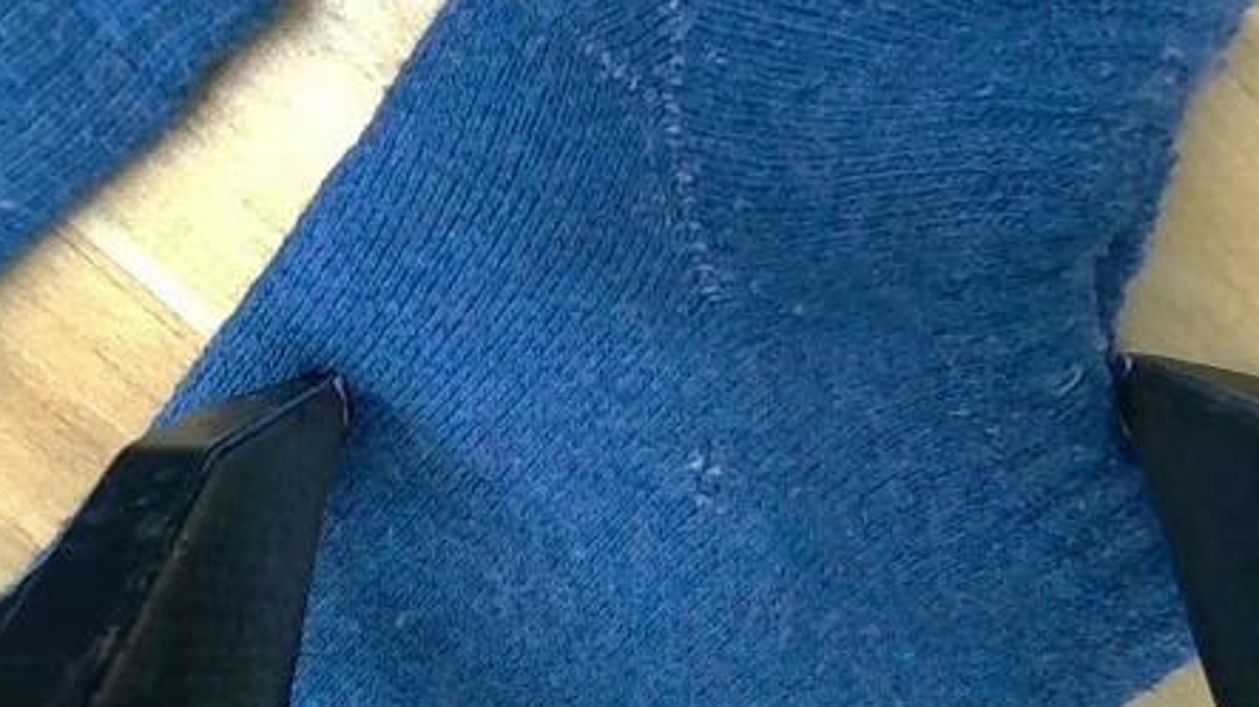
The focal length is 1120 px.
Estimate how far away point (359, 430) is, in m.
0.100
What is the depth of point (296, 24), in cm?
10.4
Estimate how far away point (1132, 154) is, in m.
0.094
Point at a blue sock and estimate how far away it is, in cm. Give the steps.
Location: (714, 262)
Endpoints: (208, 349), (1121, 447)
Size in the image = √((1121 - 208)² + (447 - 349)²) = 918 px
Real size ≈ 8.1 cm
Depth = focal length × real size / size in the image = 1120 × 8.1 / 918 = 9.9 cm
